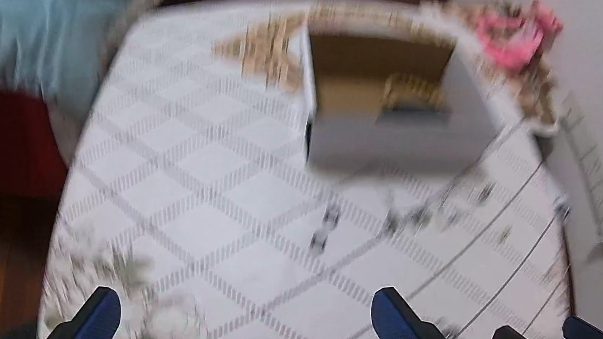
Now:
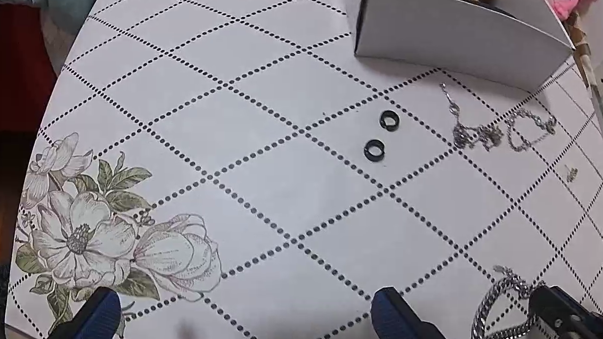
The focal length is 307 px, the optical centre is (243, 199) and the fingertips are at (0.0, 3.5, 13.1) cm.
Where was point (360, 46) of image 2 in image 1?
[310, 155]
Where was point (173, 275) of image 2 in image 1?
[173, 335]
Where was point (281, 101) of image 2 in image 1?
[249, 201]
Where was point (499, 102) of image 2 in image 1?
[435, 179]
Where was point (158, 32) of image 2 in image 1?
[150, 135]
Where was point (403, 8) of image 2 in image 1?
[340, 134]
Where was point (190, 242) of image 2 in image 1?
[185, 314]
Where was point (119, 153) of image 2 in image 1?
[128, 245]
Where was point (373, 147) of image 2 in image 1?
[319, 235]
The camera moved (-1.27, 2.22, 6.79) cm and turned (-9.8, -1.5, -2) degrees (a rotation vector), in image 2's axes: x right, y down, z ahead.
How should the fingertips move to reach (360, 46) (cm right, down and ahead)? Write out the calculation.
In image 1: (310, 155)
Lens distortion: too large to triangulate
Depth by eye ≈ 18.4 cm
Right of the camera ≈ 8.1 cm
Down from the camera ≈ -10.7 cm
Offset = (right, down, depth) - fingertips = (8.1, -10.7, 18.4) - (0.0, 3.5, 13.1) = (8.1, -14.2, 5.3) cm
Between the fingers? no
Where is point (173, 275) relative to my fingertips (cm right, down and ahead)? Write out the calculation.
In image 1: (173, 335)
Lens distortion: too large to triangulate
Depth by eye ≈ 17.5 cm
Right of the camera ≈ -4.2 cm
Down from the camera ≈ 4.5 cm
Offset = (right, down, depth) - fingertips = (-4.2, 4.5, 17.5) - (0.0, 3.5, 13.1) = (-4.2, 1.0, 4.4) cm
Between the fingers? no
